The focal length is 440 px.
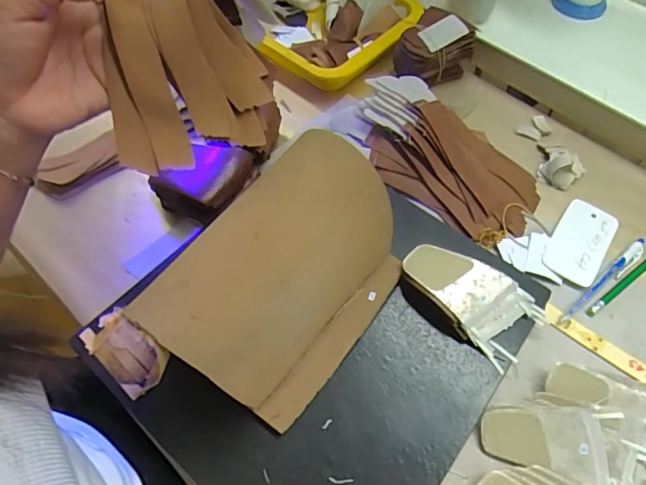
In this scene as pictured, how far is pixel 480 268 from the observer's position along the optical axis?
0.367 meters

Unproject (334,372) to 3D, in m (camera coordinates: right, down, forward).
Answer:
(0.010, 0.106, 0.364)

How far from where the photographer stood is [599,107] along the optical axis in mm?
489

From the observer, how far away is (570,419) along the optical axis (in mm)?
324

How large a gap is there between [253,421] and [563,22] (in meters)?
0.615

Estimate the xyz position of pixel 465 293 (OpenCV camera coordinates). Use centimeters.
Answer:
(11.9, 4.3, 36.1)

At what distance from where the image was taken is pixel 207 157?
0.438m

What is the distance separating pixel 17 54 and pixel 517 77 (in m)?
0.502

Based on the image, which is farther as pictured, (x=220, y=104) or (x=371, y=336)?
(x=371, y=336)

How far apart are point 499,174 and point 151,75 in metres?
0.348

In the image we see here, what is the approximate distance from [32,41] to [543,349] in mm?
431

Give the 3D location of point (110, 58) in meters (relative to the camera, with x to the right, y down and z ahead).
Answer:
(-0.133, -0.116, 0.293)

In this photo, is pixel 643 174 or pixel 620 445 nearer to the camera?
pixel 620 445

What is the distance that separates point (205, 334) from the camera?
26.4cm

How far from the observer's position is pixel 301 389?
0.354 metres

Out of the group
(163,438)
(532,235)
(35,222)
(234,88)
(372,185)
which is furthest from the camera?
(35,222)

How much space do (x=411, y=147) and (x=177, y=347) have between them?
0.315 meters

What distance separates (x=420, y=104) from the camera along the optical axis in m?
0.471

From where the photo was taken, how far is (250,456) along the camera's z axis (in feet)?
1.110

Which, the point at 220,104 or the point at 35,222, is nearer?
the point at 220,104

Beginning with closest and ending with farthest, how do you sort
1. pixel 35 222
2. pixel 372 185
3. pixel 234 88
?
pixel 234 88 < pixel 372 185 < pixel 35 222

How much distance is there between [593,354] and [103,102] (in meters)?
0.434

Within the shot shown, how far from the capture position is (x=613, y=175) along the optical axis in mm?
469
